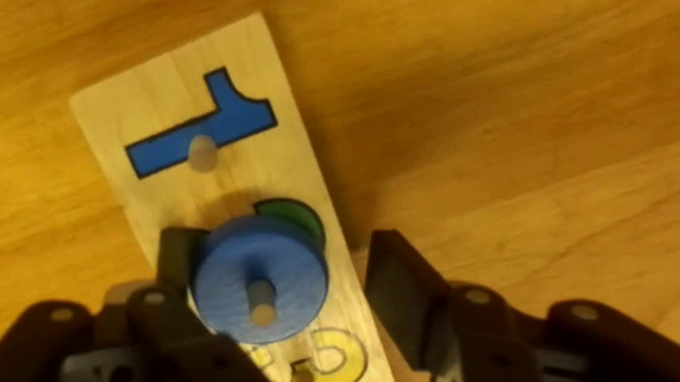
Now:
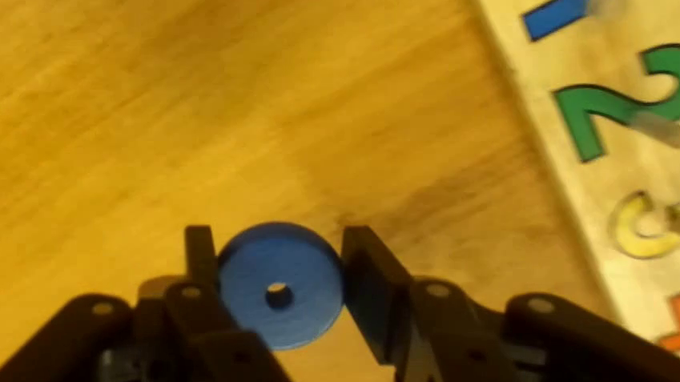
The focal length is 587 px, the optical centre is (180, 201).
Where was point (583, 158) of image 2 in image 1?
hidden
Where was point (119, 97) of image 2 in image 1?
out of view
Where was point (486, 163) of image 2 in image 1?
hidden
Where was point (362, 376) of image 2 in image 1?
out of view
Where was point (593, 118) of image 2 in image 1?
hidden
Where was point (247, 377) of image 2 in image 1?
on the gripper
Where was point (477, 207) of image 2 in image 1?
out of view
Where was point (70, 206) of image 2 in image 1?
out of view
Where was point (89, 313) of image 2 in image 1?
on the gripper
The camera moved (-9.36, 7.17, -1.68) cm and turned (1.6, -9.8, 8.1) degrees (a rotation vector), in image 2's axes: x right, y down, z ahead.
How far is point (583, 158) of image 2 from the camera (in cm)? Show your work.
In image 1: hidden, so can't triangulate
Depth by eye ≈ 20.5 cm
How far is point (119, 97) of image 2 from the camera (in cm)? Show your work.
In image 1: out of view, so can't triangulate
Depth by eye ≈ 22.5 cm
